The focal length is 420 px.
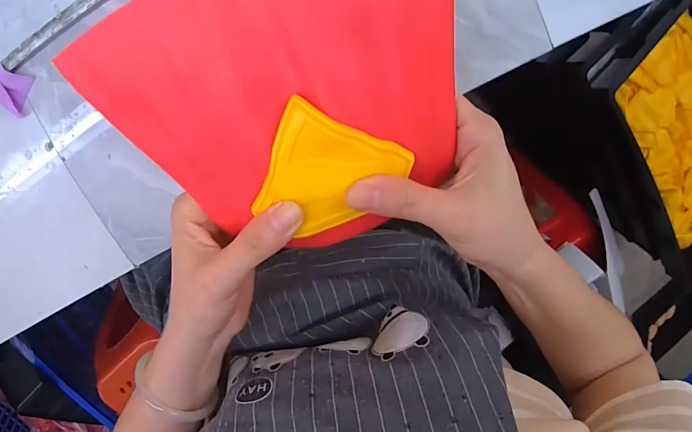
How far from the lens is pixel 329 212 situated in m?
0.218

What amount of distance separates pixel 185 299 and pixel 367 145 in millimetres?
137

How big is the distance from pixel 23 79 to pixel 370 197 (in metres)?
0.279

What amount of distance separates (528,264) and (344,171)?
0.125m

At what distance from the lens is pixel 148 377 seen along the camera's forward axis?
10.21 inches

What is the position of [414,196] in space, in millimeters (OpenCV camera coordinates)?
(34, -10, 205)

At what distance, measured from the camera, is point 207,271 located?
212 mm

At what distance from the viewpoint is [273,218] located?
8.18 inches

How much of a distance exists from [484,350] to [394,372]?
0.059m

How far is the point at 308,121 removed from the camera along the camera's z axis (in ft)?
0.625

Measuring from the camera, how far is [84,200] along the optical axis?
0.292 m

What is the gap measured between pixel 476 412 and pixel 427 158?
14.2 centimetres

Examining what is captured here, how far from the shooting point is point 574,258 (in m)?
0.614

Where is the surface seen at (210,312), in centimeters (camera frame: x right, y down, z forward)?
(-7.4, 5.4, 21.9)

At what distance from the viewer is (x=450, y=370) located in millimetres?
230

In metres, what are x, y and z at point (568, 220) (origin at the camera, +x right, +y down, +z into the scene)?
(0.425, 0.014, 0.720)

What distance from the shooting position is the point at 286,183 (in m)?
0.206
